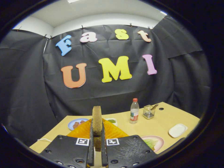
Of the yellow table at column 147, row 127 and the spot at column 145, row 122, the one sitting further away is the spot at column 145, row 122.
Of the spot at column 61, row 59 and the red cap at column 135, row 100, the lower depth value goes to the red cap at column 135, row 100.
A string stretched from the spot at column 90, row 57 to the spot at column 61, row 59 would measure 392 millimeters.
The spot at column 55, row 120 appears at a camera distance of 628 millimeters.
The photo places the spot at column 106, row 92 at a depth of 826 millimeters.
